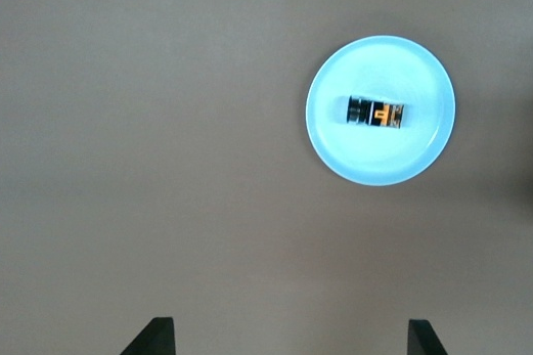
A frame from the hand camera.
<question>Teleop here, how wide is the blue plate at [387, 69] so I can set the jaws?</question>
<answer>18.5 cm.</answer>
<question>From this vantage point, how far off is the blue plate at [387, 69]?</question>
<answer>49.0 cm.</answer>
